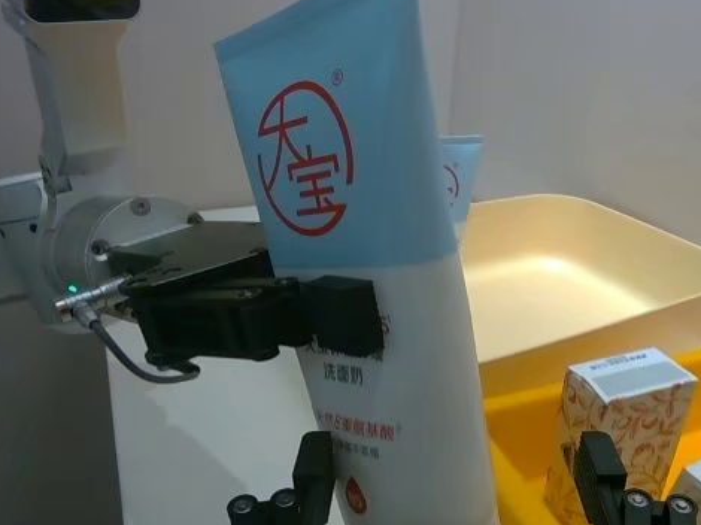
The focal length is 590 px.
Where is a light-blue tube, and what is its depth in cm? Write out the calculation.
Position in the image: (460, 148)
Endpoints: (460, 136), (460, 240)
Span in pixels = 240 - 136 = 104 px
Actual span ≈ 8.2 cm
Depth = focal length × actual span / span in pixels = 590 × 8.2 / 104 = 46.5 cm
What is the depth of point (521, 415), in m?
0.339
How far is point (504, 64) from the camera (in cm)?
73.7
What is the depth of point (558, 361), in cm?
39.1
